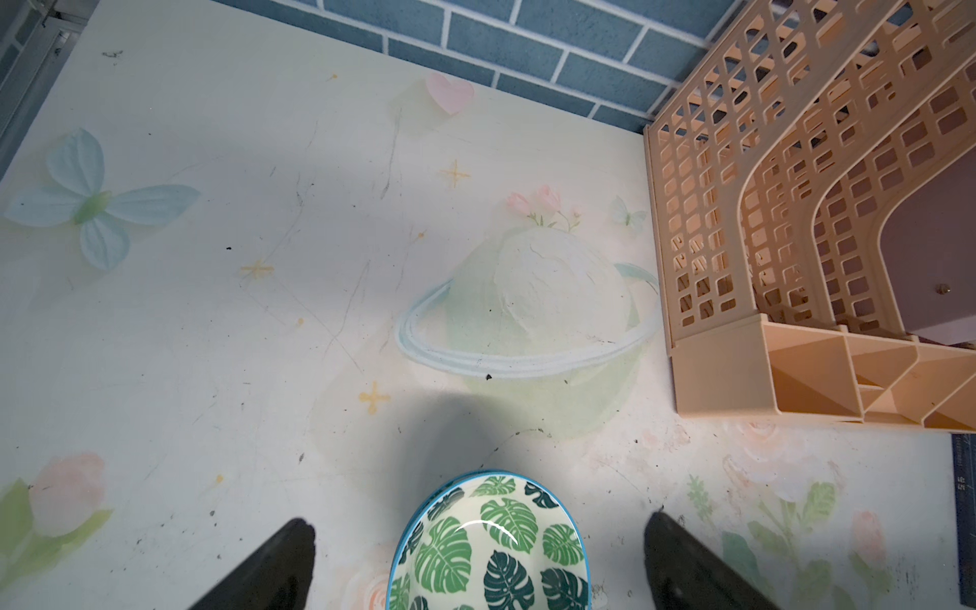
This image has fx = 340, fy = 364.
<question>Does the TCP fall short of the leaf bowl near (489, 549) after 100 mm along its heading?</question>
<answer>No.</answer>
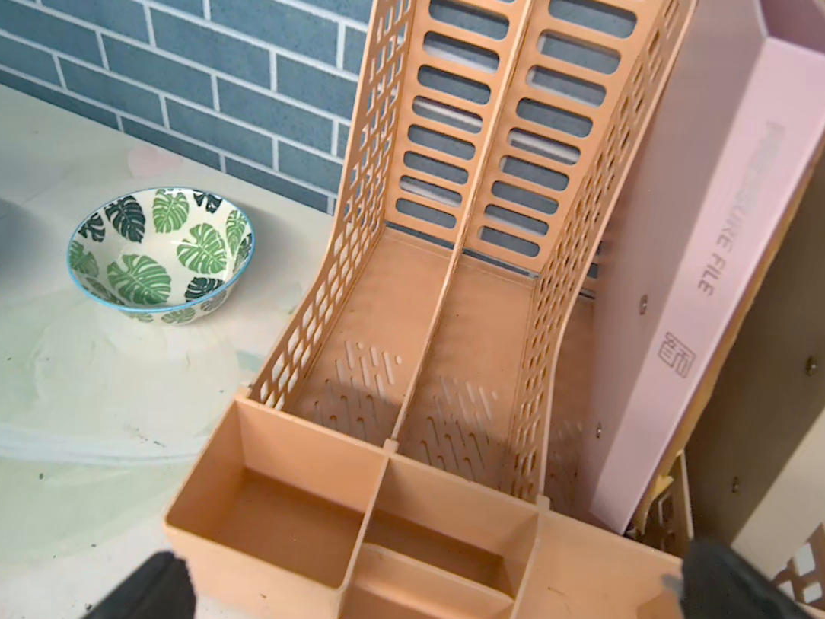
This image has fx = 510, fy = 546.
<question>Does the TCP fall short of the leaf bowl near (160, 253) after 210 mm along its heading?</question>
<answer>Yes.</answer>
